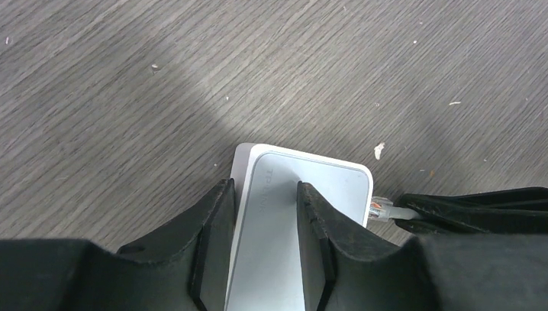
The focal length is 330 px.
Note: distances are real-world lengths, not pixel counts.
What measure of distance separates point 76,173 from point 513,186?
28.5 cm

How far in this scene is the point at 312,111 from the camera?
0.176m

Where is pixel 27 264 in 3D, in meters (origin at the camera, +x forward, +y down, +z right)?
(0.032, 0.011, -0.025)

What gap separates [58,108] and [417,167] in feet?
0.649

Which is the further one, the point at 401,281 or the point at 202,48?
the point at 202,48

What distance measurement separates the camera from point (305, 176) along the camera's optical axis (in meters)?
0.148

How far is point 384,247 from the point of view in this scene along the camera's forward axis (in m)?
0.075

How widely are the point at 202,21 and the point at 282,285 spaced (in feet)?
0.411

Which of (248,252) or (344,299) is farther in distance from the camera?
(248,252)

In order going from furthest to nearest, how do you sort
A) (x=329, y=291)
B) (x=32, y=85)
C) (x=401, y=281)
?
(x=32, y=85) > (x=329, y=291) > (x=401, y=281)

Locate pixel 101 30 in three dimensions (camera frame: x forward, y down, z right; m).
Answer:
(0.135, -0.052, -0.072)

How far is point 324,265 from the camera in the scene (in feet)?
0.232

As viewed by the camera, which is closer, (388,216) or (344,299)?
(344,299)

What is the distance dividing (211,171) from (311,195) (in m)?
0.060

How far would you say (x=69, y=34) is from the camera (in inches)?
5.14

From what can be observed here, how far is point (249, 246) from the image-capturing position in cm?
14.1

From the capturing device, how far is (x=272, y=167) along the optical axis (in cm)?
14.1

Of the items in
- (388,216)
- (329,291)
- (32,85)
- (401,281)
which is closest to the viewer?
(401,281)

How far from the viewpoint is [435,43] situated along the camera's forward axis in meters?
0.201

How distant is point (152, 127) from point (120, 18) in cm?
4.8

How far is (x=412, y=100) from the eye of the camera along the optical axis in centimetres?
20.1

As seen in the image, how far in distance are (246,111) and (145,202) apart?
0.065m

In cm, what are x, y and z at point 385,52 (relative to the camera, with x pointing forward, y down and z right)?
(18.8, -5.9, 6.4)
